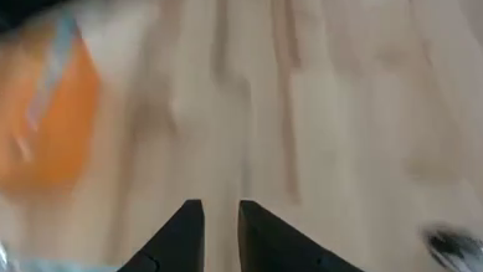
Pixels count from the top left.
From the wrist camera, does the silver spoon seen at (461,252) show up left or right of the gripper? right
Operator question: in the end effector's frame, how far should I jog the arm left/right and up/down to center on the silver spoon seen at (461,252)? 18.6 cm right, 11.3 cm down
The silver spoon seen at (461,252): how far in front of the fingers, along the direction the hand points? 14.5 cm
